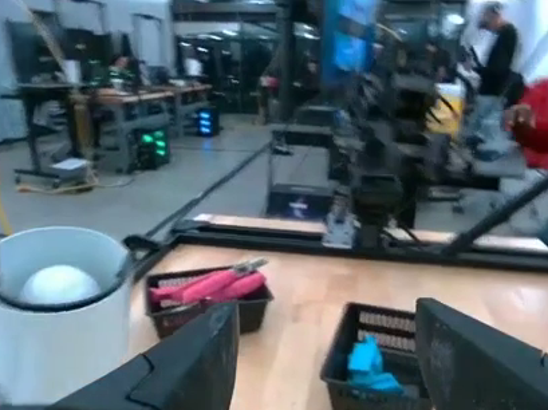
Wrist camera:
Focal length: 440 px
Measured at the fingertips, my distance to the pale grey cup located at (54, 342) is 27.0 cm.
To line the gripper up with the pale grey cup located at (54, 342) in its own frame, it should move 17.5 cm to the left and 12.0 cm down.
